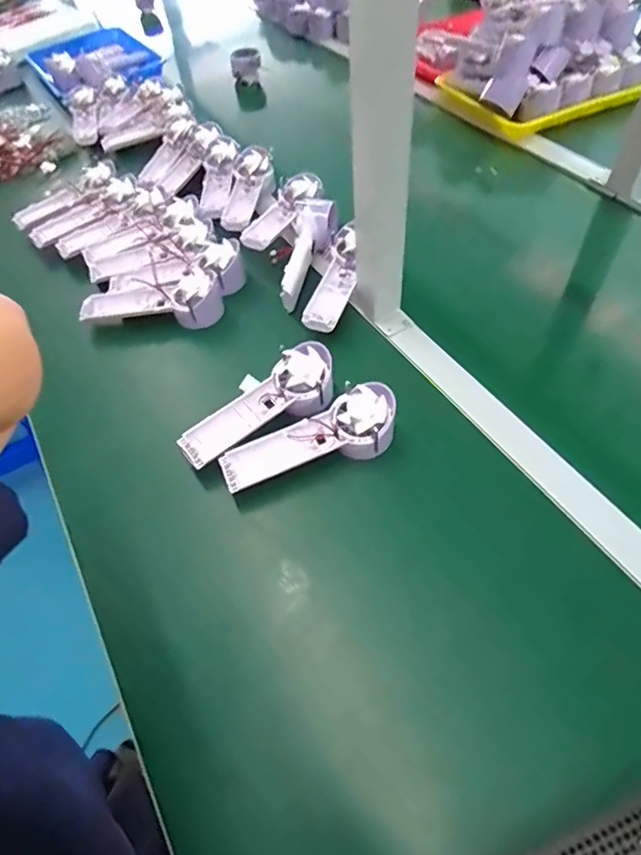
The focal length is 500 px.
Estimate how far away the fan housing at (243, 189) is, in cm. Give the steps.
Opposite edges: (260, 146), (237, 233)
Real span: about 13.7 cm
Span in pixels = sqrt((260 - 237)^2 + (233 - 146)^2) = 90 px
Depth = focal length * real span / span in pixels = 500 * 13.7 / 90 = 76.1 cm
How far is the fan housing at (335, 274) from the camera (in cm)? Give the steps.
Opposite edges: (353, 225), (308, 329)
Real span: about 13.9 cm
Span in pixels = sqrt((353 - 308)^2 + (329 - 225)^2) = 113 px
Depth = focal length * real span / span in pixels = 500 * 13.9 / 113 = 61.5 cm
